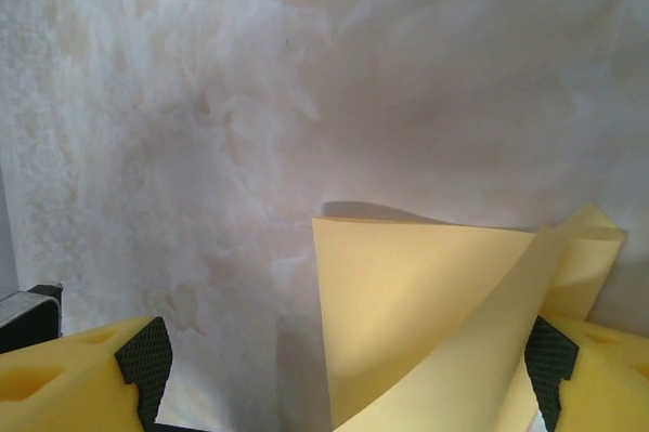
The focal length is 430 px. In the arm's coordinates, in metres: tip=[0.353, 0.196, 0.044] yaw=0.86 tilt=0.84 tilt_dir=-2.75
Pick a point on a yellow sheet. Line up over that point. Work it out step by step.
Yellow sheet: pixel (431, 306)
Going straight down, the gripper lands at: (429, 298)
Error right in the image ≈ 0.001 m
Error up in the image ≈ -0.002 m
Image right, in the arm's axes = (cos(yaw), sin(yaw)) = (cos(0.86), sin(0.86)) = (0.652, 0.758)
Image up, in the arm's axes = (-sin(yaw), cos(yaw)) = (-0.758, 0.652)
Move = error right × image right + error up × image up = 0.001 × (0.652, 0.758) + (-0.002) × (-0.758, 0.652) = (0.002, -0.001) m
Target = tip + move = (0.353, 0.196) + (0.002, -0.001) = (0.355, 0.195) m
Distance to move = √(0.002² + (-0.001)²) = 0.002 m
Already lined up (within 0.02 m)? 0.002 < 0.02, so yes
